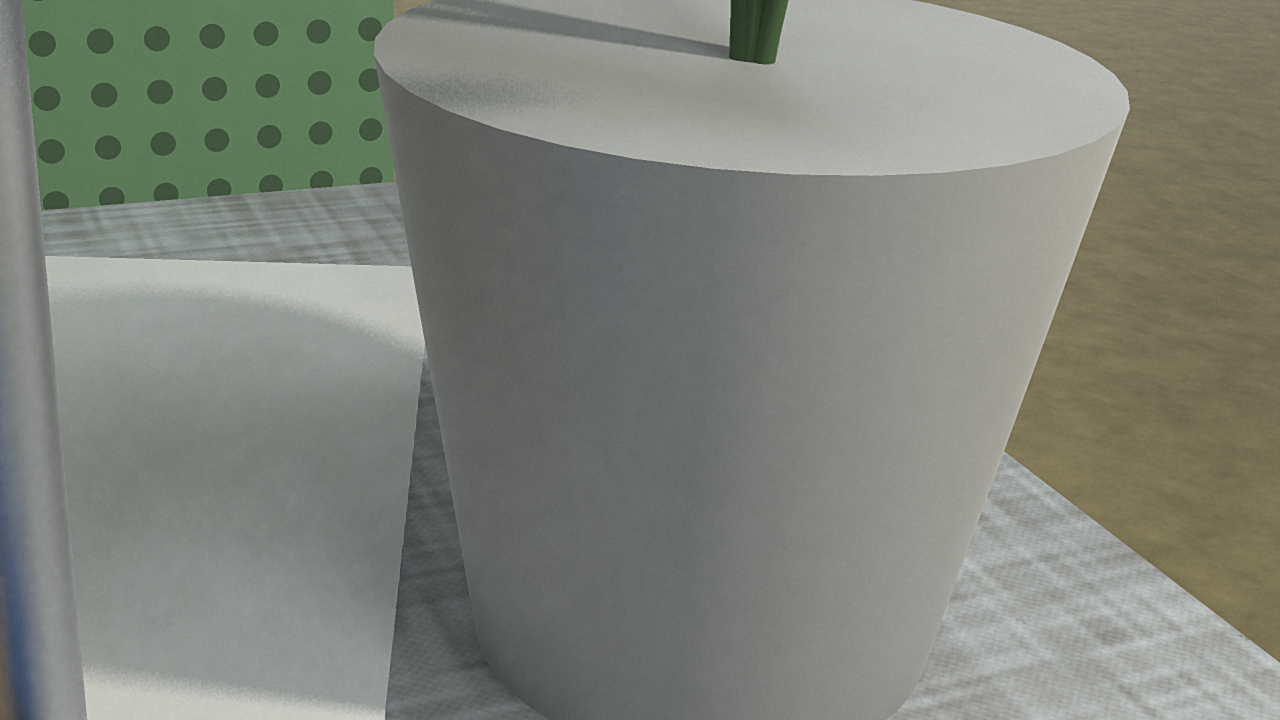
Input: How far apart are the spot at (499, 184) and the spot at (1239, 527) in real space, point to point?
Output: 202.7 centimetres
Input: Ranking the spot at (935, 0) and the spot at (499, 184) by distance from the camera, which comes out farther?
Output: the spot at (935, 0)
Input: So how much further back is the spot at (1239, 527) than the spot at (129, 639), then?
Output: 180.7 centimetres
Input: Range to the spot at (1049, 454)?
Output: 224.6 centimetres
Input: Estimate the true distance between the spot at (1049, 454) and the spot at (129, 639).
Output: 205.5 centimetres
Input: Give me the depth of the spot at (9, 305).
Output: 19.9 centimetres
